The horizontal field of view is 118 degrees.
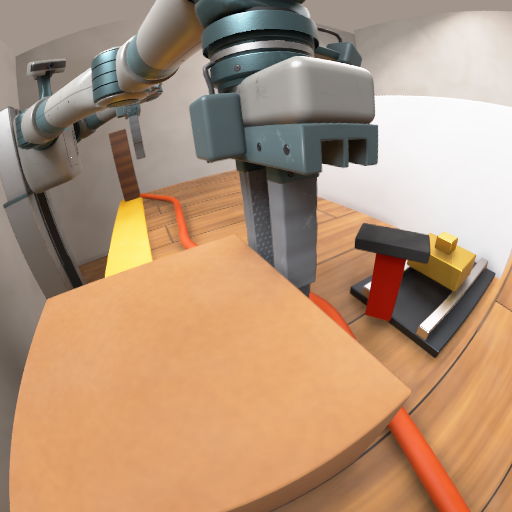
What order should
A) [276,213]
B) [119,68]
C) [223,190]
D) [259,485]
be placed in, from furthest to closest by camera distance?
[223,190] > [119,68] > [276,213] > [259,485]

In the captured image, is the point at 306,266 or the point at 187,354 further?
the point at 306,266

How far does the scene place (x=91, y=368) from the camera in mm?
99

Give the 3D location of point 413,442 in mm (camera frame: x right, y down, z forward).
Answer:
(114, 135, 119)

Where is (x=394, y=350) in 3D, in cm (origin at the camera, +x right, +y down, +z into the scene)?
(14.2, 9.7, 21.6)

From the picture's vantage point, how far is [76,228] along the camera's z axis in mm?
1992

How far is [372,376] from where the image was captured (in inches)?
3.34

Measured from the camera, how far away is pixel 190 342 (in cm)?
11.4

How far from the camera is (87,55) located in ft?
4.427

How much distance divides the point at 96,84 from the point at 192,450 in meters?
0.453

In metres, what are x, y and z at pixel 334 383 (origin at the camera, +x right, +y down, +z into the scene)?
(0.031, 0.050, 0.086)

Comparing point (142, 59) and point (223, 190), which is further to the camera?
point (223, 190)

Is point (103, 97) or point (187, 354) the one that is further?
point (103, 97)

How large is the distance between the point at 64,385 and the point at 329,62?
189 millimetres

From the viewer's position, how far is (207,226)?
556 mm

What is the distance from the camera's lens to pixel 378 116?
0.388 meters

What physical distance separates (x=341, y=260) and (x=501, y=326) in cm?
26.2

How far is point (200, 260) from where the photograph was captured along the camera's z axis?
183mm

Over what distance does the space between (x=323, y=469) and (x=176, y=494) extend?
0.179 feet

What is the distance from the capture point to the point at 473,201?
28.0 centimetres

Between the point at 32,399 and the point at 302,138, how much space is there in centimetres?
17.8

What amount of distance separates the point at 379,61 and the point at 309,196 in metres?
3.444

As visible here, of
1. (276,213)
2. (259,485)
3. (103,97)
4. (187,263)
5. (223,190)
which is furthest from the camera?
(223,190)
